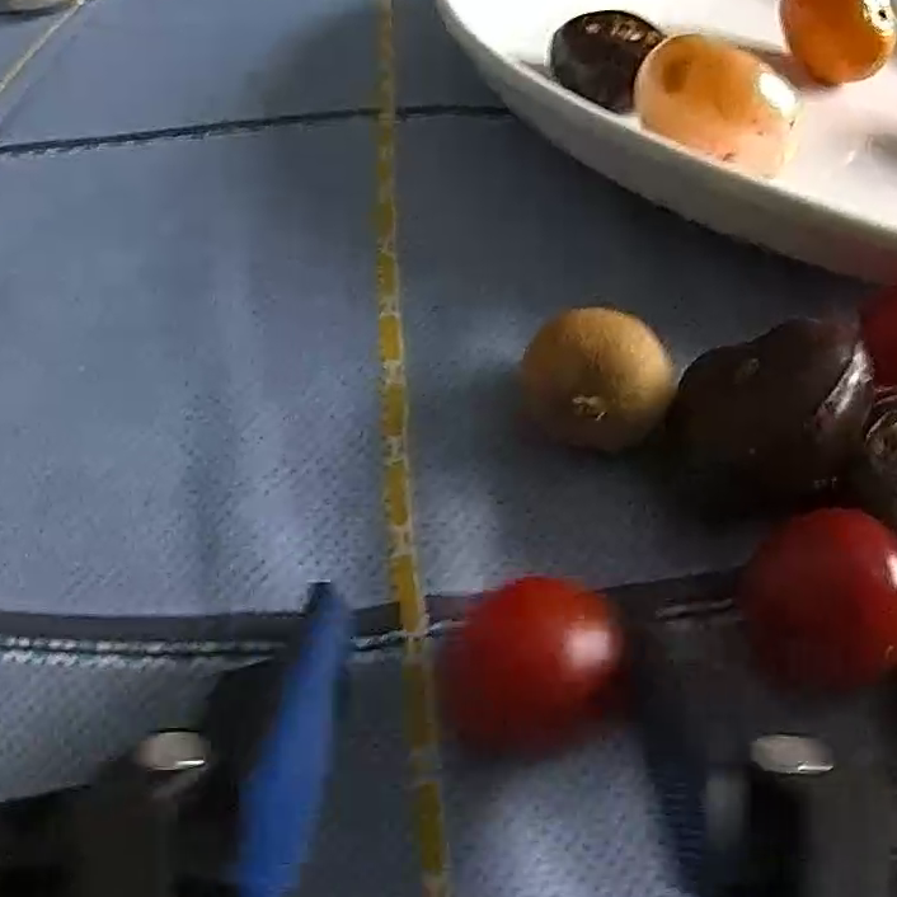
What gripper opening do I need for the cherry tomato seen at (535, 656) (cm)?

Something like 2.6 centimetres.

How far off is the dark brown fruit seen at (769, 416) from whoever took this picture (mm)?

It's roughly 127 millimetres from the lens.

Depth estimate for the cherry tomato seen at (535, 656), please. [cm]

It's 10.4 centimetres away.

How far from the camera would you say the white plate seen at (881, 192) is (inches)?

Estimated at 8.5 inches.

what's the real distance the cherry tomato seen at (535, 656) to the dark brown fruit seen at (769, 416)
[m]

Roughly 0.058 metres.

